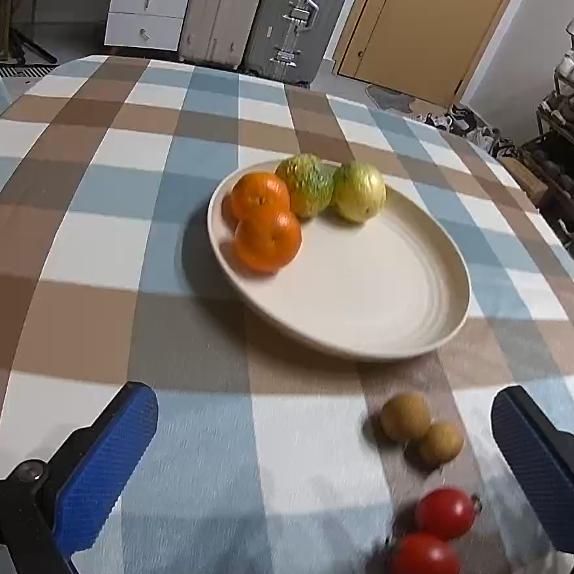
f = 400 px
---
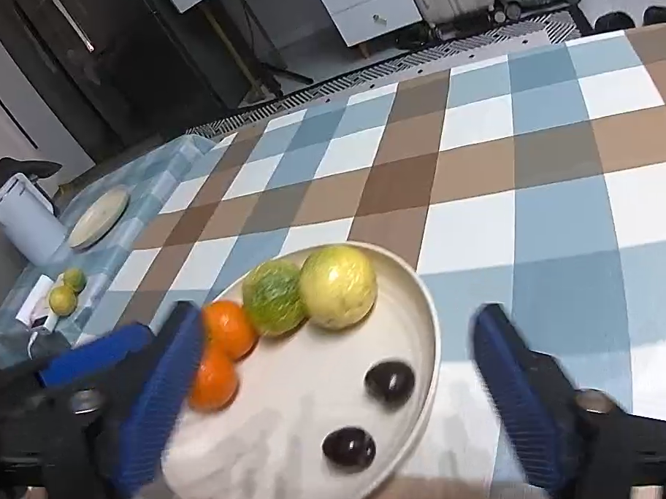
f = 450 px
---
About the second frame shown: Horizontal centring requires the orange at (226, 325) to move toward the right.
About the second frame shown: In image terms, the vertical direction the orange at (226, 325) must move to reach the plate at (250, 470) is down.
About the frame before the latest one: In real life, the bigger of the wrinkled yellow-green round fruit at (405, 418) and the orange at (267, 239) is the orange.
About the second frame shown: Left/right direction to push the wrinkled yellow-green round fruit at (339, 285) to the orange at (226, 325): left.
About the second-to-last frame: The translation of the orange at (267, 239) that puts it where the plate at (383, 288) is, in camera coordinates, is 87 mm to the right, 36 mm down and 57 mm forward.
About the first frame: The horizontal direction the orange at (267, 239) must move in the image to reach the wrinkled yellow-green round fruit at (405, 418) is right.
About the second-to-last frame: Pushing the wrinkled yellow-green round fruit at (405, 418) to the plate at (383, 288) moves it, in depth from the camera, farther
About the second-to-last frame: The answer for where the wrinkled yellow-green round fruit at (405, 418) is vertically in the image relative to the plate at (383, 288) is down.
